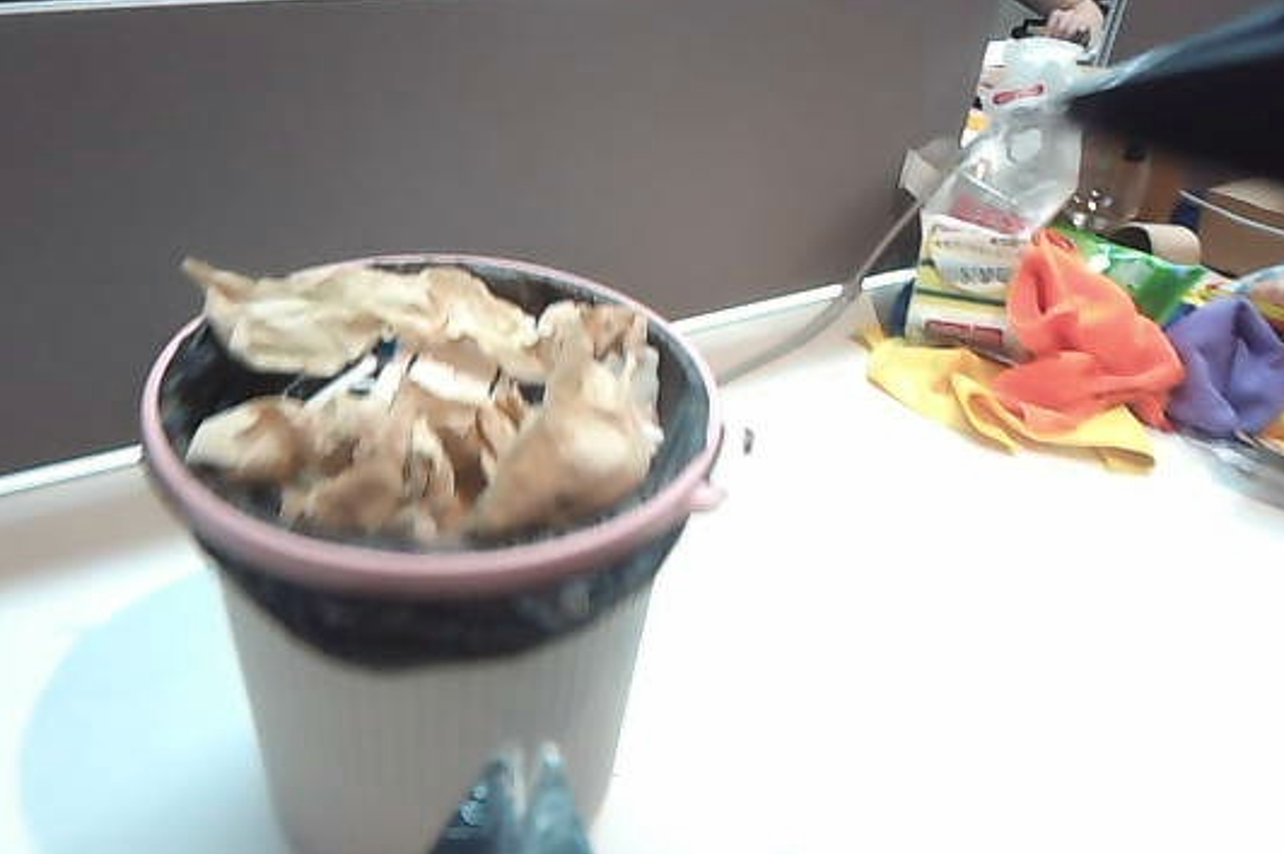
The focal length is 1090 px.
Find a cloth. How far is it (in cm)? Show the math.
Location: (1236, 387)
Edges: (1233, 300), (1233, 435)
Size in the image = 435 - 300 = 135 px
True size ≈ 12.5 cm
Depth = focal length × true size / size in the image = 1090 × 12.5 / 135 = 100.9 cm
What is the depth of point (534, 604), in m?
0.40
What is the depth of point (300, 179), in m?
0.77
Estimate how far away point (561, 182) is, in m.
0.89
